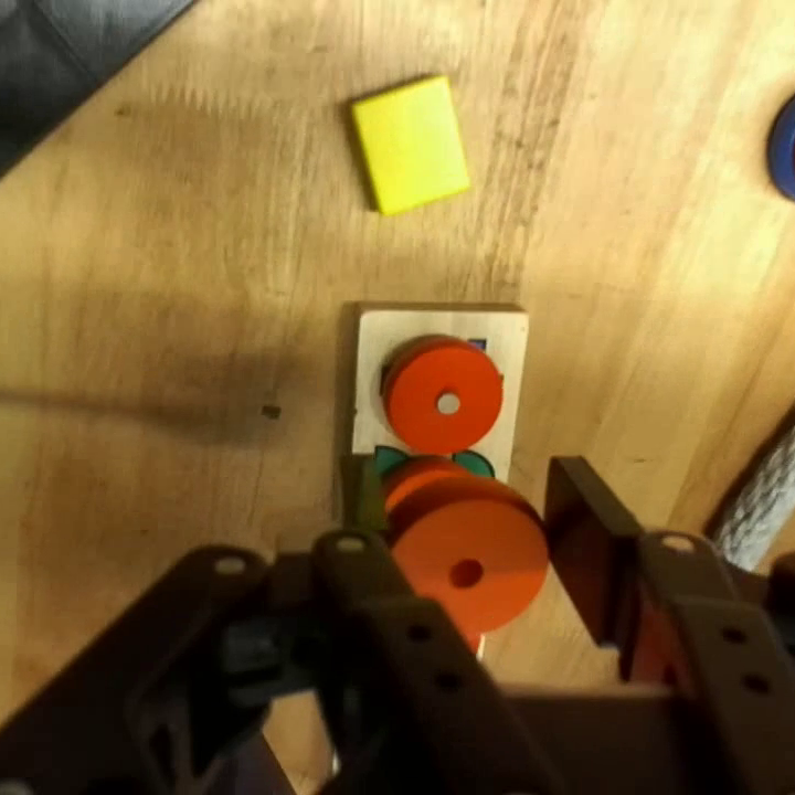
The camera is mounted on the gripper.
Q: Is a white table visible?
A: nope
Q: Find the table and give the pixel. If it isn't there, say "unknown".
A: [51, 617]
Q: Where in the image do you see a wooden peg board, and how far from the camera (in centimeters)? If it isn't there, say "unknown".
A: [373, 332], 25 cm
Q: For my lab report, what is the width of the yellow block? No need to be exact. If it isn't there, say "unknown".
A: It's about 3 cm across.
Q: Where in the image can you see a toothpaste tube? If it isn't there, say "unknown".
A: unknown
